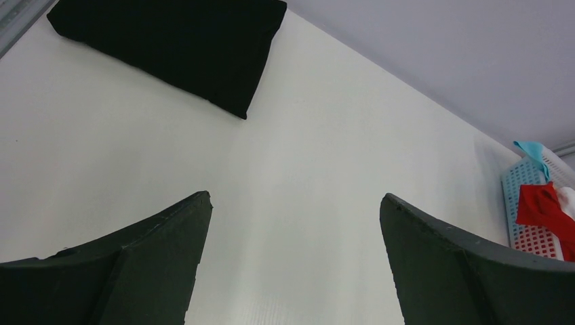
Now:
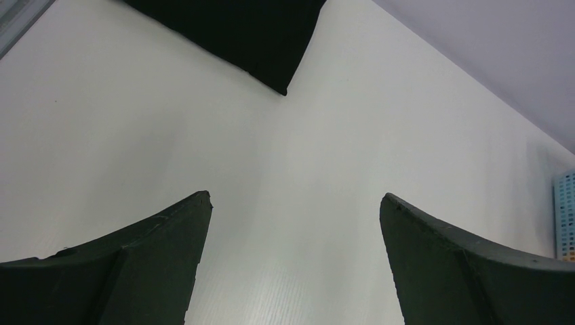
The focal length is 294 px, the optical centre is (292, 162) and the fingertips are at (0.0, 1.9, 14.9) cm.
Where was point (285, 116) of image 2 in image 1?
[248, 137]
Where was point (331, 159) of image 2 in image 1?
[296, 172]
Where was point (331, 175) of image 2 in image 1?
[298, 187]
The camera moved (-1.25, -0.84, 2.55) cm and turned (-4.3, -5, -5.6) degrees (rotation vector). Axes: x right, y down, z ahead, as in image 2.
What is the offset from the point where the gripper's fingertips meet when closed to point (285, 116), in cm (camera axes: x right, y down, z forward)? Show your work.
Same point in image 1: (248, 137)
Lens distortion: small
Without the rotation = (248, 137) rotated by (4.3, 5, 5.6) degrees = (277, 112)
Disparity in x = 277 − 285 = -8 px, too small to triangulate
Estimated depth ≈ 39.6 cm
Right of the camera = (x − centre x) × depth / focal length = (285 − 292) × 39.6 / 294 = -0.9 cm
Down from the camera = (y − centre y) × depth / focal length = (116 − 162) × 39.6 / 294 = -6.2 cm
From the fingertips = (right, down, depth) − fingertips = (-0.9, -6.2, 39.6) − (0.0, 1.9, 14.9) = (-0.9, -8.1, 24.7) cm
Is that point where the fingertips would close? no
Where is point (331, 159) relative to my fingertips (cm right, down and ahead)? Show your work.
Same point in image 1: (296, 172)
Lens distortion: small
Without the rotation = (296, 172) rotated by (4.3, 5, 5.6) degrees = (322, 152)
Disparity in x = 322 − 331 = -9 px, too small to triangulate
Estimated depth ≈ 41.1 cm
Right of the camera = (x − centre x) × depth / focal length = (331 − 292) × 41.1 / 294 = 5.5 cm
Down from the camera = (y − centre y) × depth / focal length = (159 − 162) × 41.1 / 294 = -0.4 cm
From the fingertips = (right, down, depth) − fingertips = (5.5, -0.4, 41.1) − (0.0, 1.9, 14.9) = (5.5, -2.3, 26.2) cm
Is that point where the fingertips would close? no
